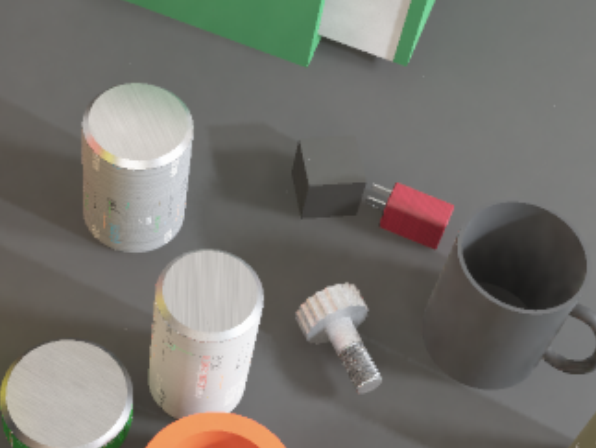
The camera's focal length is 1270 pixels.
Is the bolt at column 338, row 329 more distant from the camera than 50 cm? Yes
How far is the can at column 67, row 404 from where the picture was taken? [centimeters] About 80.8 cm from the camera.
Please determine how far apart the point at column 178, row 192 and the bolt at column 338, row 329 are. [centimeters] Close to 14.6 cm.
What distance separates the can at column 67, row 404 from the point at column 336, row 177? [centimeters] I get 26.0 cm.
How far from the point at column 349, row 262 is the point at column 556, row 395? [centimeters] I'd say 17.7 cm.
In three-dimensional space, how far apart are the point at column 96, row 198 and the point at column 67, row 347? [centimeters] Around 10.9 cm, point to point.
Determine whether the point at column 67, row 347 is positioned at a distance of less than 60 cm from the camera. No
